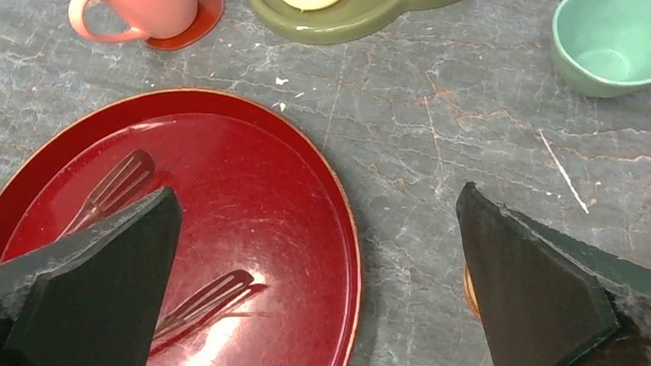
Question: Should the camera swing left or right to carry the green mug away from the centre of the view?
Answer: left

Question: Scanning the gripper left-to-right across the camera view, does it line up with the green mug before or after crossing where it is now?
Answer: after

